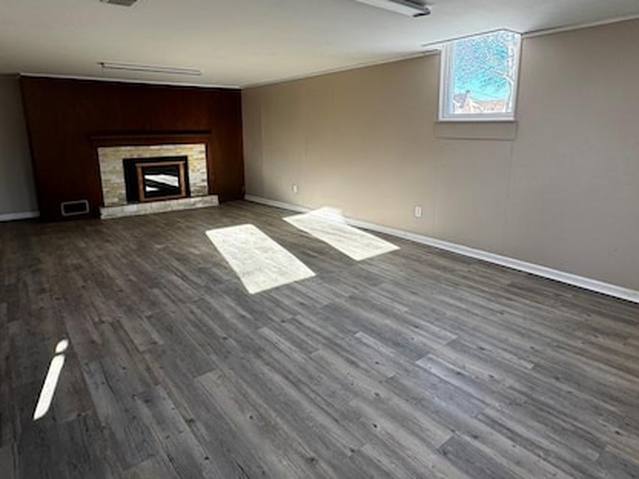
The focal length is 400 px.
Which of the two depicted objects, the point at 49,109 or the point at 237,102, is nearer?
the point at 49,109

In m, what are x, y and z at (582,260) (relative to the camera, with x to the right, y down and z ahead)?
(2.50, 0.18, 3.78)

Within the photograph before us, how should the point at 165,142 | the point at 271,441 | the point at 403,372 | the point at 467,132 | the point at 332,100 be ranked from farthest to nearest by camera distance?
the point at 165,142, the point at 332,100, the point at 467,132, the point at 403,372, the point at 271,441

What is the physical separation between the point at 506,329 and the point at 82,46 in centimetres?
490

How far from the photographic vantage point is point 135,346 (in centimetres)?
289

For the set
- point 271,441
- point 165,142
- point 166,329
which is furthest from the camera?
point 165,142

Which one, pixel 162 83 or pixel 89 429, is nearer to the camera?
pixel 89 429

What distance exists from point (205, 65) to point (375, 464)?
5.10 m

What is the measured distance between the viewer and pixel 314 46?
4.23 metres

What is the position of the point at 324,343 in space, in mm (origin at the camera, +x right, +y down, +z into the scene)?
(39, 732, 2925)

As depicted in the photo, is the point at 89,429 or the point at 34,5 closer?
the point at 89,429

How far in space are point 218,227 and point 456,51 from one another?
4.10 meters

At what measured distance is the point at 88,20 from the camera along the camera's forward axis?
3.14 meters

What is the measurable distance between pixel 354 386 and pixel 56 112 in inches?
254

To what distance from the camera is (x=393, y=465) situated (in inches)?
75.3

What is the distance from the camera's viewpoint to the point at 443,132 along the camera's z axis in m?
4.69

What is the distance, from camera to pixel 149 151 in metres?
7.13

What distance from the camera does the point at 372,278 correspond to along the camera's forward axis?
410cm

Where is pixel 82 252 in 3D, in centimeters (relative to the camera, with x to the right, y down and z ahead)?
(-294, 14, 496)

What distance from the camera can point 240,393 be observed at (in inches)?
94.4

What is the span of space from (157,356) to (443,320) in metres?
2.15

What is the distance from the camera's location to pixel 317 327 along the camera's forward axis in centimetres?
313

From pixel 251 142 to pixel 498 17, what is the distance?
560 centimetres
